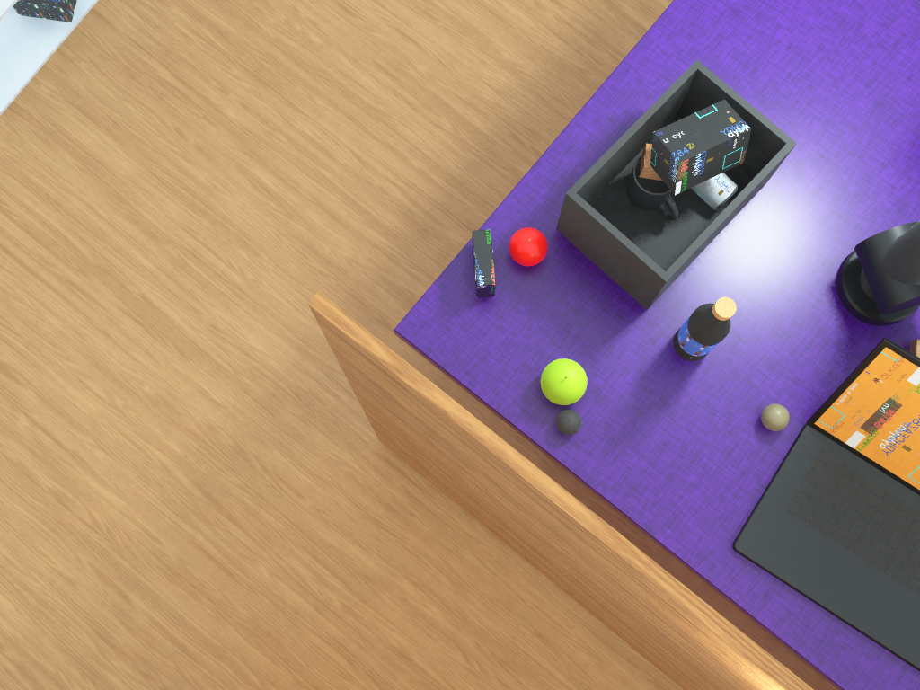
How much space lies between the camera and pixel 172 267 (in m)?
2.612

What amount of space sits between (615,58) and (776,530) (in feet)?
4.668

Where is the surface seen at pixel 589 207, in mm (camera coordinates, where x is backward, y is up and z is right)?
(-1657, 205, 194)

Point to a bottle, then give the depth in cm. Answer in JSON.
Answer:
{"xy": [704, 329], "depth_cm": 162.6}

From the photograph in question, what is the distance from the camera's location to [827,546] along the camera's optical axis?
1707mm

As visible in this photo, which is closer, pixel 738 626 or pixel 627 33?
pixel 738 626

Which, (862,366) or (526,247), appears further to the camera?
(526,247)

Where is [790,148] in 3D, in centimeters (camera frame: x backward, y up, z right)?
(-167.9, 29.7, 49.9)

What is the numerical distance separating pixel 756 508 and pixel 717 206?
1.591 ft

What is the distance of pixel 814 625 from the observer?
169.3 centimetres

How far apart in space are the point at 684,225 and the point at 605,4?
44.76 inches

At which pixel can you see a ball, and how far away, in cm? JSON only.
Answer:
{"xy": [569, 422], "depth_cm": 171.9}

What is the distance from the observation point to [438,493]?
2499 mm

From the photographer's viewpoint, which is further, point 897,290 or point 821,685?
point 821,685

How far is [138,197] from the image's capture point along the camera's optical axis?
2.649 metres

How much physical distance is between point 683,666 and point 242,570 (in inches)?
40.56

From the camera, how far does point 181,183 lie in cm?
265.6

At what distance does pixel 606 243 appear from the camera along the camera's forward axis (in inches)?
66.77

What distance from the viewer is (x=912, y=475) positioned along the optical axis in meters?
1.708
